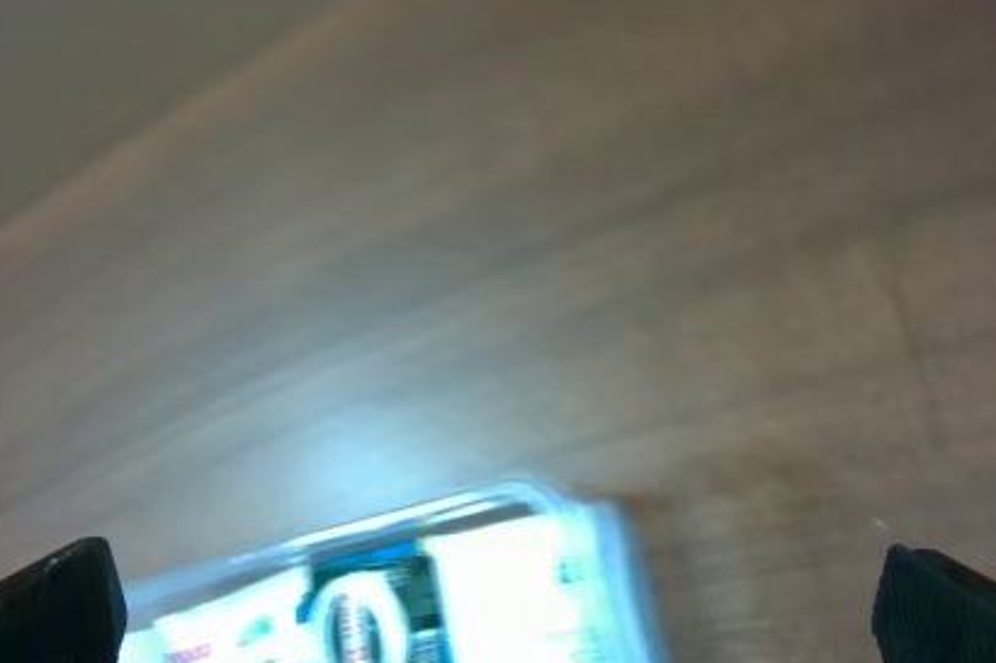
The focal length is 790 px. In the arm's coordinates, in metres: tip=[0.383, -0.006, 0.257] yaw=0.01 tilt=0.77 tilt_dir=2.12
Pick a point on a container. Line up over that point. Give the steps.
Container: pixel (606, 586)
Spot straight below the gripper: (809, 499)
Gap right in the image ≈ -0.076 m
Gap up in the image ≈ -0.034 m
Image right, in the arm's axes = (cos(yaw), sin(yaw)) = (cos(0.01), sin(0.01)) = (1.000, 0.010)
Image up, in the arm's axes = (-sin(yaw), cos(yaw)) = (-0.010, 1.000)
Move = gap right × image right + gap up × image up = -0.076 × (1.000, 0.010) + (-0.034) × (-0.010, 1.000) = (-0.076, -0.035) m
Goal = tip + move = (0.383, -0.006) + (-0.076, -0.035) = (0.307, -0.041) m
Distance to move = √((-0.076)² + (-0.035)²) = 0.084 m
Already lined up (within 0.02 m)? 0.084 ≥ 0.02, so no
